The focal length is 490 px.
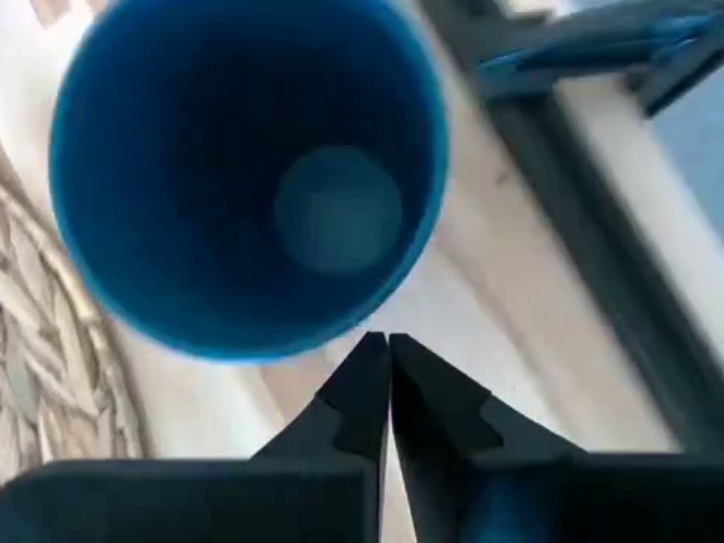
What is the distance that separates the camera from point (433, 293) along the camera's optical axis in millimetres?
182

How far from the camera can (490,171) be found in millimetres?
179

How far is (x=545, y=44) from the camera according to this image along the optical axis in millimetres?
150

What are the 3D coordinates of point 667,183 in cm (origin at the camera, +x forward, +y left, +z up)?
(16.8, -10.3, 3.0)

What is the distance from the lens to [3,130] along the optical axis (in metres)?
0.21

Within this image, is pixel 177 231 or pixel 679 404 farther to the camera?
pixel 679 404

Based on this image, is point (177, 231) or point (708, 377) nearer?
point (177, 231)

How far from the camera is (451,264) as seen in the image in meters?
0.18

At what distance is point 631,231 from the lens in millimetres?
165

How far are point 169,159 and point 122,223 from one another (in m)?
0.02

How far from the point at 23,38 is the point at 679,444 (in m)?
0.30

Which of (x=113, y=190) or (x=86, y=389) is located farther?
(x=86, y=389)

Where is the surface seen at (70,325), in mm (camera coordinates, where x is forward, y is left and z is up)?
(195, 118, -22)

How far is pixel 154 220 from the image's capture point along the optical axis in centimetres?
10.9

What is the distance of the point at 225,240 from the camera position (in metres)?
0.13

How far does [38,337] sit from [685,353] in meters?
0.24

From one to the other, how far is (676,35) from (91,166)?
0.16m

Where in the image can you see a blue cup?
(251, 180)
